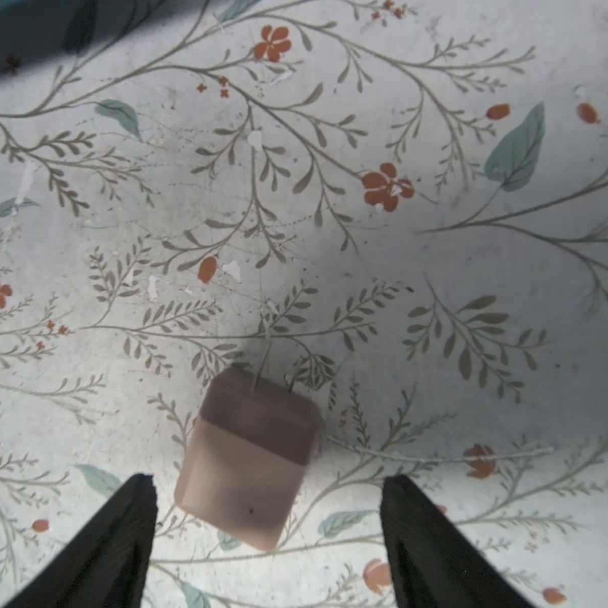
distance gripper fingertips→the blurred pink plug? Roughly is fine. That's about 2 centimeters.
